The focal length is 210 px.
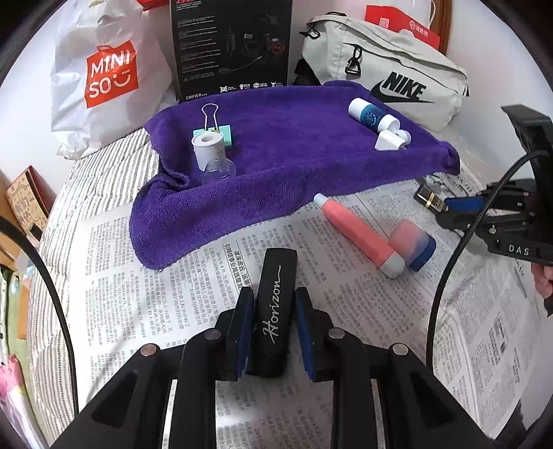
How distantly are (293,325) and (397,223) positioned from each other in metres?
0.126

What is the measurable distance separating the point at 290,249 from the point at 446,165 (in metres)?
0.260

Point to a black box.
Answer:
(231, 48)

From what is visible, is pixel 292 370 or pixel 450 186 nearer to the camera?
pixel 292 370

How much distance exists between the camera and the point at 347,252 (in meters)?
0.146

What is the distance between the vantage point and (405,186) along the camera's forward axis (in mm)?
193

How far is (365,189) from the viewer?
0.180 meters

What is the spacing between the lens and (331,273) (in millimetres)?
137

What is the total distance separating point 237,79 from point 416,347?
0.448 m

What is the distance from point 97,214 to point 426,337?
30.7 centimetres

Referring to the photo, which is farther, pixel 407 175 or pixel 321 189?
pixel 407 175

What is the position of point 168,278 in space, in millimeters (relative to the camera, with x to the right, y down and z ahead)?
(-71, 26, 131)

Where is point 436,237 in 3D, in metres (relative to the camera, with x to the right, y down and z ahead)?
(0.151, -0.002, 0.155)

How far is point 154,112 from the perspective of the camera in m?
0.267

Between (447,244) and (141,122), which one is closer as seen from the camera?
(447,244)

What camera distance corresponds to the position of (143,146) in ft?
0.770

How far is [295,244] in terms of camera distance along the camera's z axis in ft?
0.490

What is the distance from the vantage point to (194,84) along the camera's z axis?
0.286m

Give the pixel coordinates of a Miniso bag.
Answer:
(106, 72)
